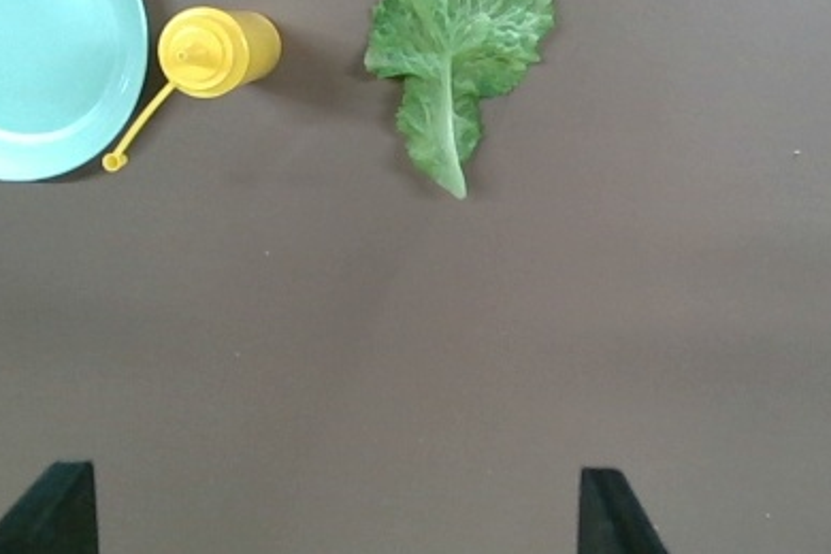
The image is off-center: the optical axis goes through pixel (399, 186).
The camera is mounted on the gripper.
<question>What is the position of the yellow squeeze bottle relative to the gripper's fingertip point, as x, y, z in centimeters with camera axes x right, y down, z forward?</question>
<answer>(-8.5, -12.9, 26.1)</answer>
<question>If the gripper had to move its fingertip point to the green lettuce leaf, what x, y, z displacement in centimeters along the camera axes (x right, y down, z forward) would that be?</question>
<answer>(5.2, -15.2, 38.3)</answer>
